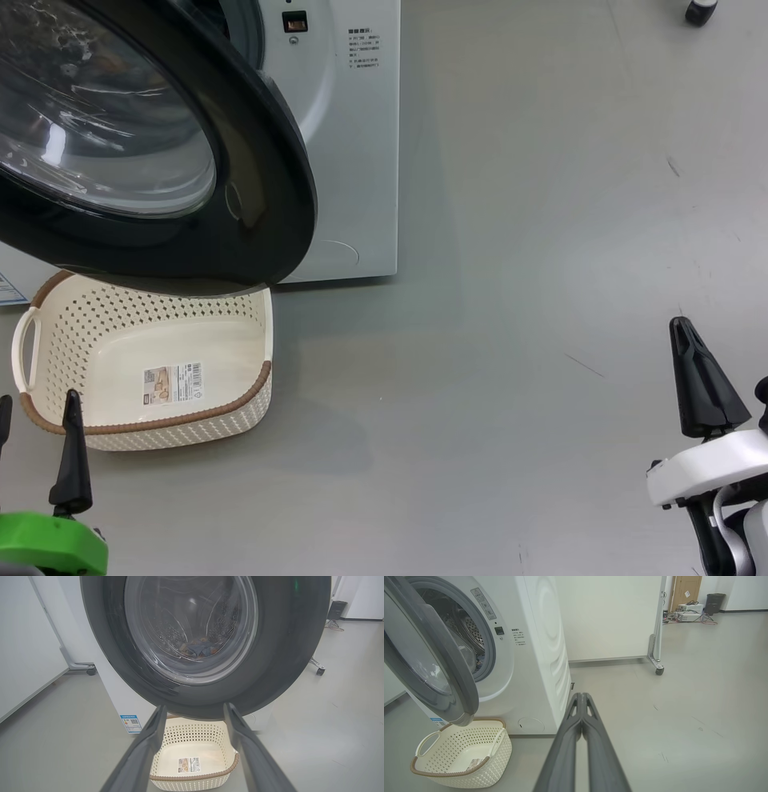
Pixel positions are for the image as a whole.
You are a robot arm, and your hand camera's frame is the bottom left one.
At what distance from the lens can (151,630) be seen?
0.385 metres

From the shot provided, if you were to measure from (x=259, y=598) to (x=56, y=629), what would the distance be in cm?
119.9

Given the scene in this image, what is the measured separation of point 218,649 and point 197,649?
0.060 meters

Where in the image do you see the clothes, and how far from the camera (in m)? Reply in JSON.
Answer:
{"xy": [198, 649], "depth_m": 0.416}

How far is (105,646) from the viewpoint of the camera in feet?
1.118

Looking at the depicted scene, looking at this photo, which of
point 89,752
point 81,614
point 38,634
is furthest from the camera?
point 38,634

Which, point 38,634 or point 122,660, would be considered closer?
point 122,660

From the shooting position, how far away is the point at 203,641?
1.338 feet

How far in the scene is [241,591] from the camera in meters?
0.314

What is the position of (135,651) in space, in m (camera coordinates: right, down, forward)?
(-0.145, -0.099, 0.372)

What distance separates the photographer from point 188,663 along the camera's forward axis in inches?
16.57

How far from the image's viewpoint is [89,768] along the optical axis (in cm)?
47.1

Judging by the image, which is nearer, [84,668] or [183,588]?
[183,588]

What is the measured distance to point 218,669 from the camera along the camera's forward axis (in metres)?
0.394

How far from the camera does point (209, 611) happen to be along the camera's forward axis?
370 mm

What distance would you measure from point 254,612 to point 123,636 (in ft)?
0.996

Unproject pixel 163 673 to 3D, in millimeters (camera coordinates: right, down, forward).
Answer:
(-79, -46, 398)
